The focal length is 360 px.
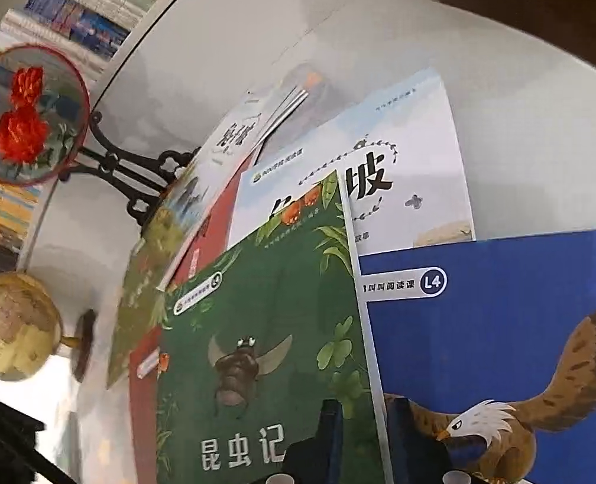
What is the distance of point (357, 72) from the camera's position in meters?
0.290

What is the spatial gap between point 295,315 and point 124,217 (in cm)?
51.1

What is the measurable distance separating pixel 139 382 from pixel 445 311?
285mm

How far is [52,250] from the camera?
0.556 metres

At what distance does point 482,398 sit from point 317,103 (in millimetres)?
271

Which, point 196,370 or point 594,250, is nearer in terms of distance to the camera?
point 594,250

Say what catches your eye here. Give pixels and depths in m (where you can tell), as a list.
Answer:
- round white table (562, 125): 0.140 m
- green book (261, 373): 0.156 m
- globe (15, 326)
- blue eagle book (562, 373): 0.081 m
- round flower ornament (24, 113)

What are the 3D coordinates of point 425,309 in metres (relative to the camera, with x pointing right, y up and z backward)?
(0.045, -0.024, -0.123)

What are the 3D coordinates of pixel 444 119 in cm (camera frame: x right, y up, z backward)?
(6.7, 6.2, -16.0)

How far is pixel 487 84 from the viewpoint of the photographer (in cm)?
18.6

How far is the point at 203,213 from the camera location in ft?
1.058

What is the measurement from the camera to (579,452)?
67mm

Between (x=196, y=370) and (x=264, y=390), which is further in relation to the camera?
(x=196, y=370)

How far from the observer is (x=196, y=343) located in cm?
20.3

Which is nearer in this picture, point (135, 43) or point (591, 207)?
point (591, 207)

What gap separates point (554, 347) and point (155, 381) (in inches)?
11.04

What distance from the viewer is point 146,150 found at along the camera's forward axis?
505mm

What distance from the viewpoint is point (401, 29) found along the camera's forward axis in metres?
0.284
